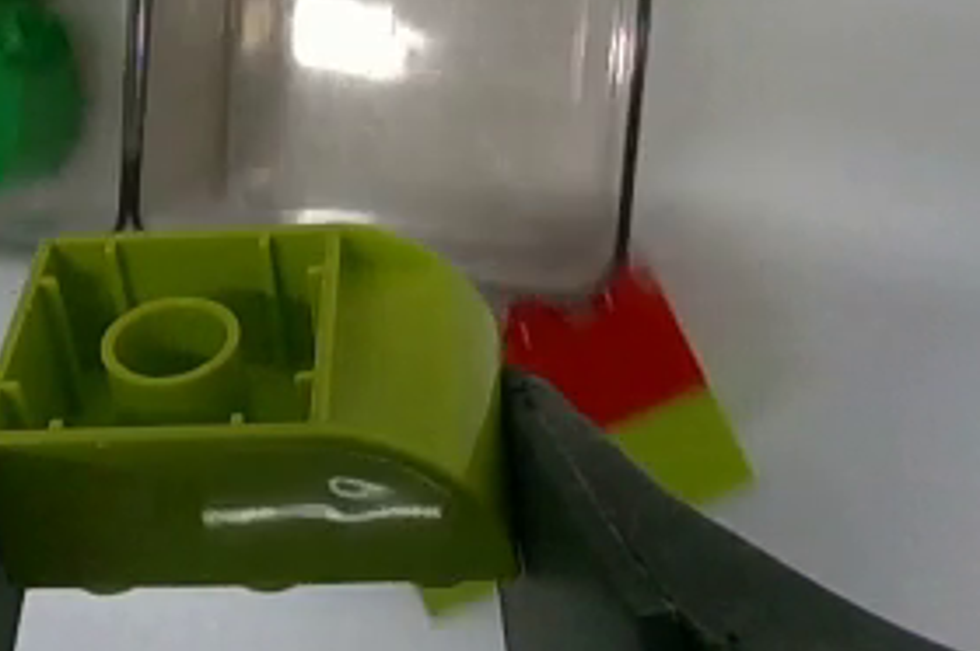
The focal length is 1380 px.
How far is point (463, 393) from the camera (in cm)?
12.7
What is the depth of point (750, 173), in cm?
25.9
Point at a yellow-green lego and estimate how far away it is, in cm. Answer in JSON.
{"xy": [239, 463], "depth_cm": 11.8}
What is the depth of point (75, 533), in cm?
12.6
